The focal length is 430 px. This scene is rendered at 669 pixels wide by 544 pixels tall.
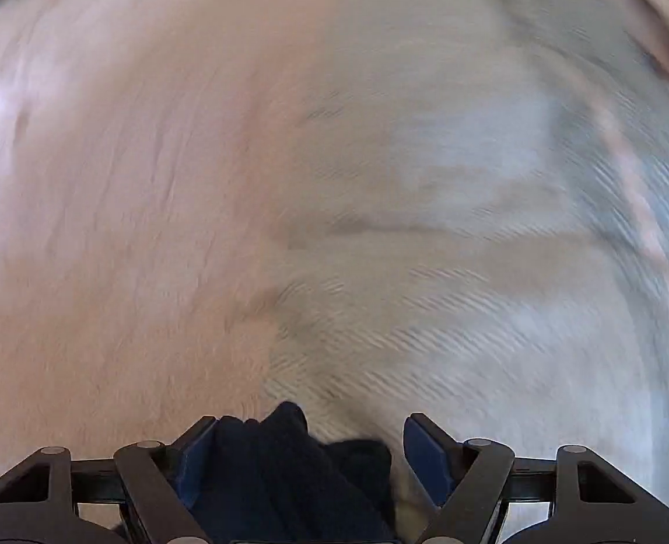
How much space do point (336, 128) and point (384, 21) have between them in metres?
0.175

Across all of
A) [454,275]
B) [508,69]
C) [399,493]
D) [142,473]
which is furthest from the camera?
[508,69]

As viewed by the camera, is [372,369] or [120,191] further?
[120,191]

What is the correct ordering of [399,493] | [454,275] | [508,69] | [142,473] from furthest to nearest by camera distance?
[508,69], [454,275], [399,493], [142,473]

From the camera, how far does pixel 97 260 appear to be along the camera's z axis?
246 mm

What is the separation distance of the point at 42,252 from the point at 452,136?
293 millimetres

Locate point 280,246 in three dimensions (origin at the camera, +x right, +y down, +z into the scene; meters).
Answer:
(-0.029, -0.014, 0.236)

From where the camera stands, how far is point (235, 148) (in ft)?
0.941

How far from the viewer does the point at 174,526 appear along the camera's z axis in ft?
0.187

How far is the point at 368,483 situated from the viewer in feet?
0.501

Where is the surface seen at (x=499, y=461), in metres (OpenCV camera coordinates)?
(0.035, 0.039, 0.080)

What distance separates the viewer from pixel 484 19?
360 millimetres

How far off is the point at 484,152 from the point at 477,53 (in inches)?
5.20

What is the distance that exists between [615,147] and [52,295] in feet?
1.300

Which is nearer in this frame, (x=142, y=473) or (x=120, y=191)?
(x=142, y=473)

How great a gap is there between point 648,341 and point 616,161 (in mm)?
135

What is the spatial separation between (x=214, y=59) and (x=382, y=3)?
0.186 meters

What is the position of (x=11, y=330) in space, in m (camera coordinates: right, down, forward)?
(-0.209, 0.032, 0.223)

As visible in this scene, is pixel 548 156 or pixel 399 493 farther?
pixel 548 156

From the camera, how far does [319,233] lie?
0.238 m

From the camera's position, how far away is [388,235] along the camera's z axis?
0.766ft

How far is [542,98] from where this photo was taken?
291 mm

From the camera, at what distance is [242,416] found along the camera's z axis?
0.604ft
